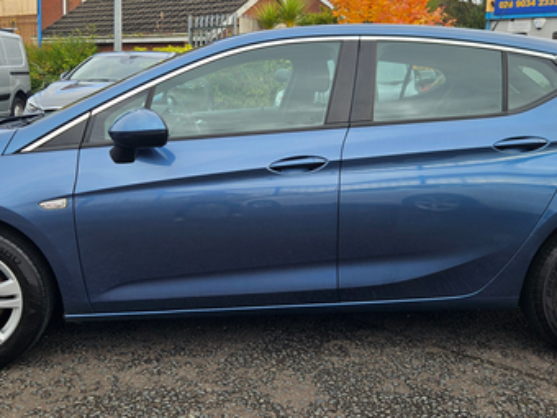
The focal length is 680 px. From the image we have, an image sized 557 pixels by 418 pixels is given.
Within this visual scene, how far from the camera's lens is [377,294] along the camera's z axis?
3100 millimetres

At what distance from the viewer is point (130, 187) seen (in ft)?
9.45

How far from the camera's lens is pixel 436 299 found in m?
3.16

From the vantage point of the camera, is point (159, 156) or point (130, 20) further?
point (130, 20)

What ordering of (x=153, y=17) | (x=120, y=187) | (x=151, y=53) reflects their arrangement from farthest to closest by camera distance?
(x=153, y=17)
(x=151, y=53)
(x=120, y=187)

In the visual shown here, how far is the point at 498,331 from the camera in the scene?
11.9 ft

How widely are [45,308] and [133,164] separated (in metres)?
0.74

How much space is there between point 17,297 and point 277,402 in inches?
47.1

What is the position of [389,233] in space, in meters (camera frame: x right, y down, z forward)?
(0.48, 0.10, 3.00)

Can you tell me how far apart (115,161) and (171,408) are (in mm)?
1045

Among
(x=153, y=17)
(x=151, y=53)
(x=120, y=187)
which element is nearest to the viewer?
(x=120, y=187)

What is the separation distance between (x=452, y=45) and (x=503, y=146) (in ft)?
1.81

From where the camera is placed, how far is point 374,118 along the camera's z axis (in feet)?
10.0

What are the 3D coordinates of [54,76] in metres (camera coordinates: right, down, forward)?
(-5.77, -3.42, 17.24)

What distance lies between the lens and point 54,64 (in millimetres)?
17557

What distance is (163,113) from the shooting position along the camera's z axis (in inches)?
118

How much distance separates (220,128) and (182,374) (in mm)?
1094

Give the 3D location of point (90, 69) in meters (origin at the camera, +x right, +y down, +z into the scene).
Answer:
(-2.95, -2.19, 10.51)

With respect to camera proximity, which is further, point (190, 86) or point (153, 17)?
point (153, 17)

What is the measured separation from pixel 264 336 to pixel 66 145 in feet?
4.49

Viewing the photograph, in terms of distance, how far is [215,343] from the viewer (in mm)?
3379

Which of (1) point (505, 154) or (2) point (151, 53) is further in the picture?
(2) point (151, 53)

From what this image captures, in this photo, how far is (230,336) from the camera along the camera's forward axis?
3.46 metres
